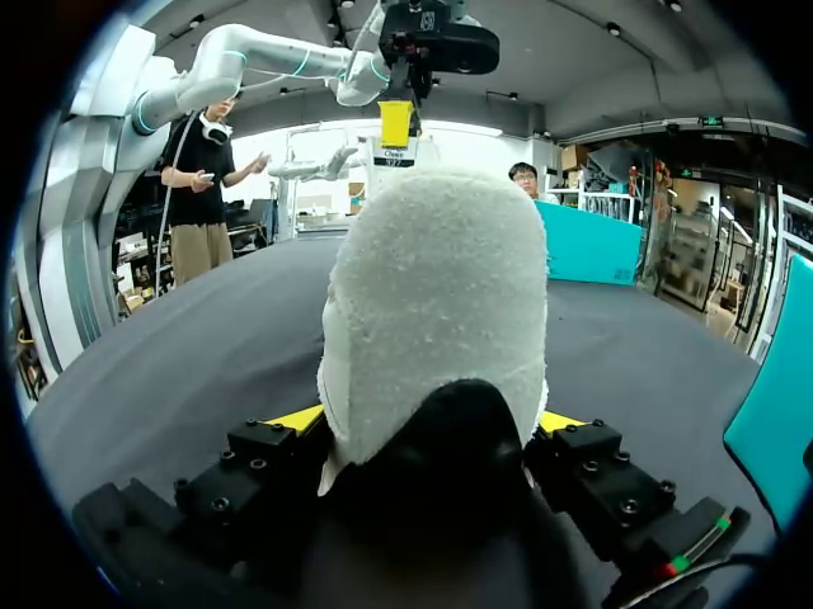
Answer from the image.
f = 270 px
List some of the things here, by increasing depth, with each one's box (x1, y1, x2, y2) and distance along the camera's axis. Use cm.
1. teal box: [535, 200, 642, 285]; 43.1 cm
2. cardboard box: [561, 145, 588, 170]; 358.3 cm

